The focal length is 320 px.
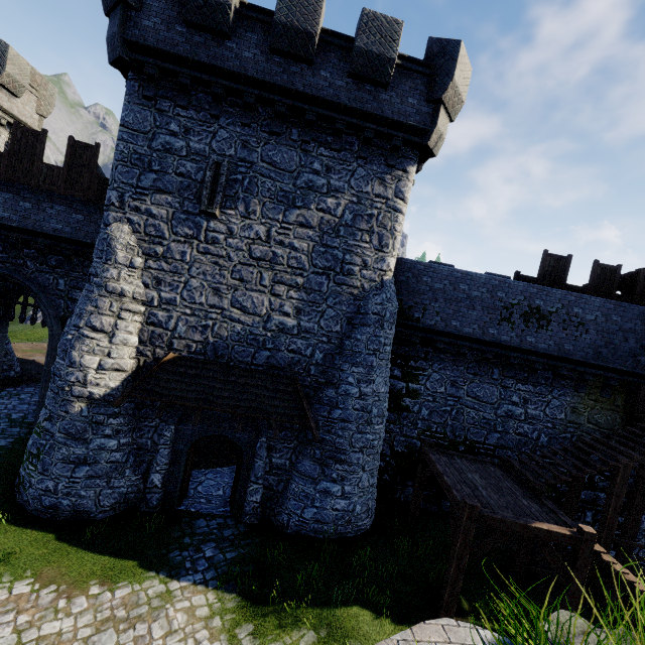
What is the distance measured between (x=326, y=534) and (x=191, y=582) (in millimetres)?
4094

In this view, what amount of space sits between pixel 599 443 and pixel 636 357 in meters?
4.10

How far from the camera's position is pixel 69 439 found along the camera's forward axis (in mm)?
9852

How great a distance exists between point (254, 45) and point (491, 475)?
51.9ft

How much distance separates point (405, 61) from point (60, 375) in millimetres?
14851

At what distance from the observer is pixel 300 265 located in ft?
36.4

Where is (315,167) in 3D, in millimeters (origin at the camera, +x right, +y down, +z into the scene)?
(-222, -5239, 10922)

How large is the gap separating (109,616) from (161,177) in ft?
38.4

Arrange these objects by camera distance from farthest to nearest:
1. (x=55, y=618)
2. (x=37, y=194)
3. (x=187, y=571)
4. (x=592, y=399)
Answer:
(x=592, y=399) > (x=37, y=194) > (x=187, y=571) > (x=55, y=618)

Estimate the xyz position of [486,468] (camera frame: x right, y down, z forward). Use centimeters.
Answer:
(581, 517, 1145)

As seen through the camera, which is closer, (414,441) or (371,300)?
(371,300)

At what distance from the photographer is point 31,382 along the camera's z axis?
19.4 metres

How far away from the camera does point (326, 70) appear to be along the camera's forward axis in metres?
10.3

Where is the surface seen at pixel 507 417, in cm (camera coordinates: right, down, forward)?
(773, 398, 1348)

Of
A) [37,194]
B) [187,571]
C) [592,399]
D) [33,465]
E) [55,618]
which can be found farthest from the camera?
[592,399]

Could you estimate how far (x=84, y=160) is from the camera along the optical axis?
12.4 metres

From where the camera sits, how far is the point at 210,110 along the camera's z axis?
403 inches

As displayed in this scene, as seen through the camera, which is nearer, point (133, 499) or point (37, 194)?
point (133, 499)

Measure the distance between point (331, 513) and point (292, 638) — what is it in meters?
3.40

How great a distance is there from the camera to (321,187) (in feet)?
36.1

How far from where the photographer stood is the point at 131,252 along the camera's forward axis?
1032 cm

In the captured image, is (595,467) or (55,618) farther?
(595,467)

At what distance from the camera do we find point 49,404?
10070 mm
